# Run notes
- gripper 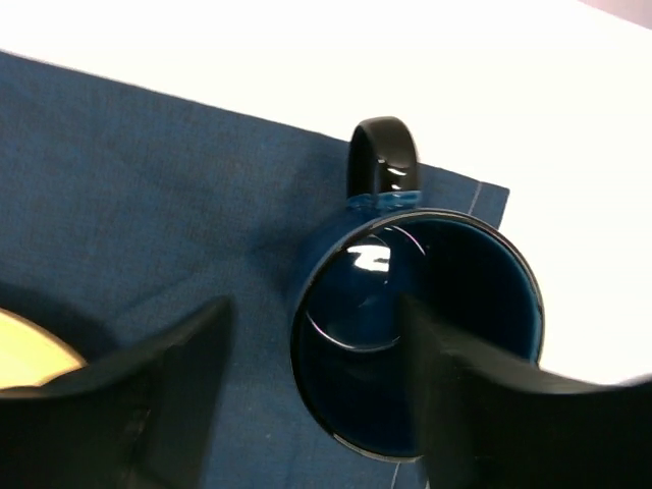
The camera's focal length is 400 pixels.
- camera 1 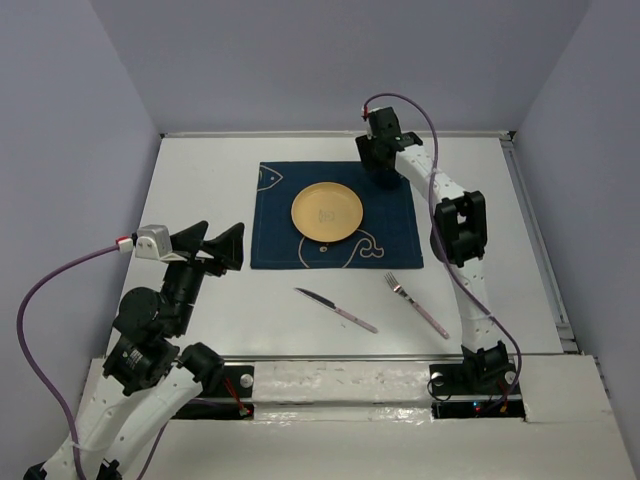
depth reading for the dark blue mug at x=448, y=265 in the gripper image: 18 cm.
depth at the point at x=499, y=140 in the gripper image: 23 cm.
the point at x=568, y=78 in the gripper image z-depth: 23 cm.
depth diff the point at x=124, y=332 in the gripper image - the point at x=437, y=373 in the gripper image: 11 cm.
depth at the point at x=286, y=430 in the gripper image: 23 cm.
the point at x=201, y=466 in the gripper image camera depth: 11 cm.
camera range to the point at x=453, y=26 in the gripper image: 22 cm.
